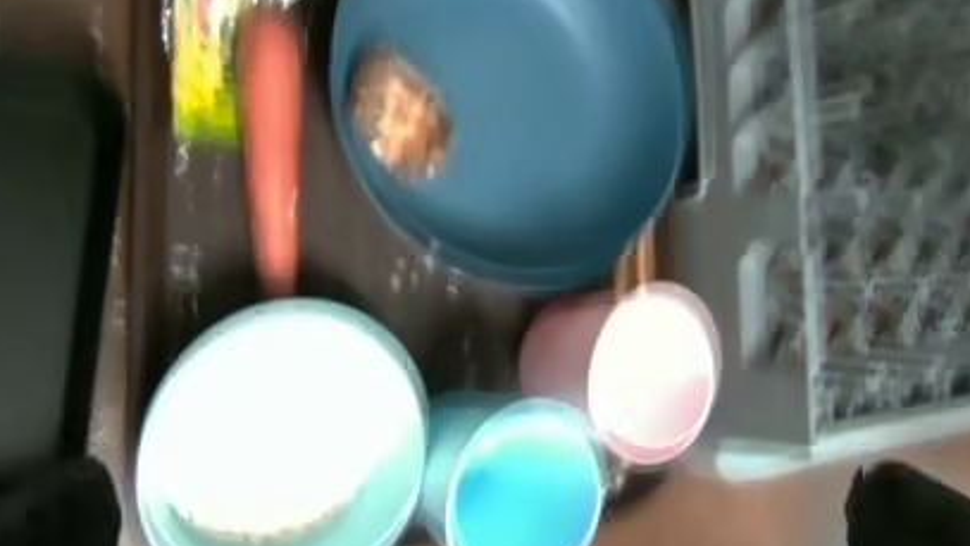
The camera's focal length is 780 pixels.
[request] tcp to the carrot at <270, 39> along the approach axis, how far
[reply] Looks like 27.8 centimeters.
[request] Which way is the carrot at <270, 39> from the fingertips, left or right, and how far?
[reply] Something like 9.8 centimeters to the left.
